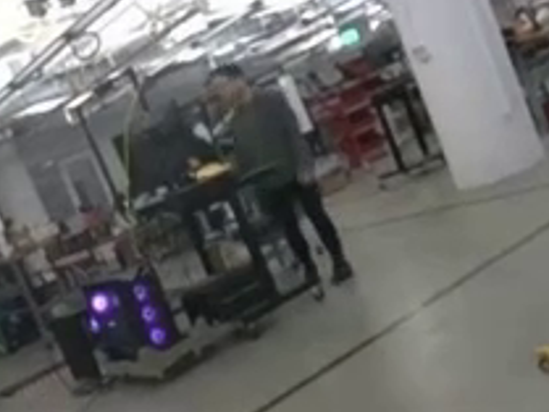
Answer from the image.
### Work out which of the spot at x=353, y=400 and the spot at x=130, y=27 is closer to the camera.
The spot at x=353, y=400.

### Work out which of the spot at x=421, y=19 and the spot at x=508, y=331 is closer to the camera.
The spot at x=508, y=331.

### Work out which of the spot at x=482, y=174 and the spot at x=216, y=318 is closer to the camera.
The spot at x=216, y=318.

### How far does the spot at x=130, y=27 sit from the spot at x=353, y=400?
3.3 m.

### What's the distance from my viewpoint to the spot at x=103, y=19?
5.6 m.

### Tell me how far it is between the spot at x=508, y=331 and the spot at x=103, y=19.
3.4 m.

